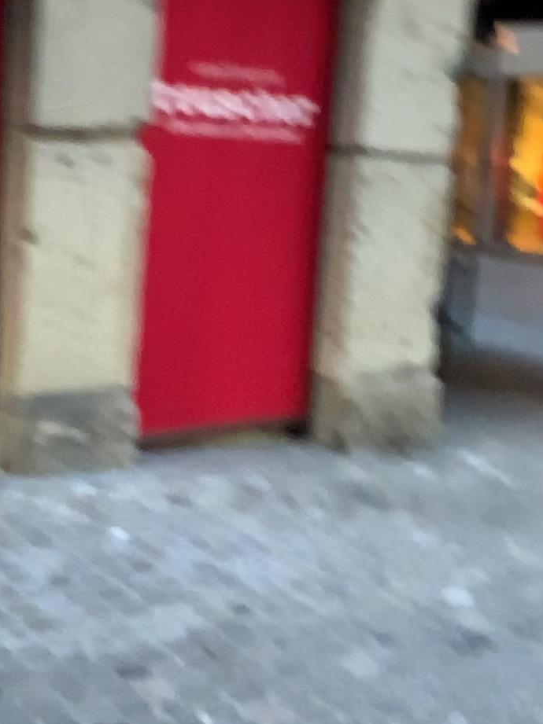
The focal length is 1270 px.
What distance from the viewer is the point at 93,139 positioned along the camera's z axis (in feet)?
15.2

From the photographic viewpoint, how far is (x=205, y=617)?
11.7ft

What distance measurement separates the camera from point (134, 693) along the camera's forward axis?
9.99 ft

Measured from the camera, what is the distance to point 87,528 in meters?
4.14

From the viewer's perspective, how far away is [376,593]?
3.97 meters

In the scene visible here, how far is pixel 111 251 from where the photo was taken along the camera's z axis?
4829 mm
